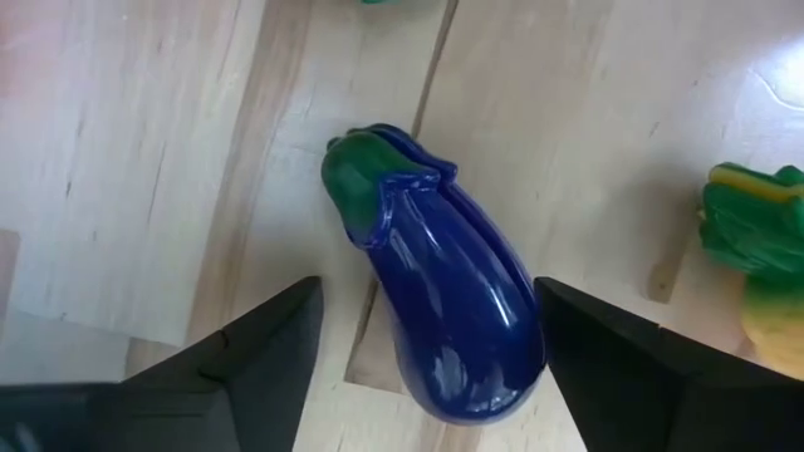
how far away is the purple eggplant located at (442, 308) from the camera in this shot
87mm.
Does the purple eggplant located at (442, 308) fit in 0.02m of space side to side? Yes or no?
No.
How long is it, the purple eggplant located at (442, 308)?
74mm.
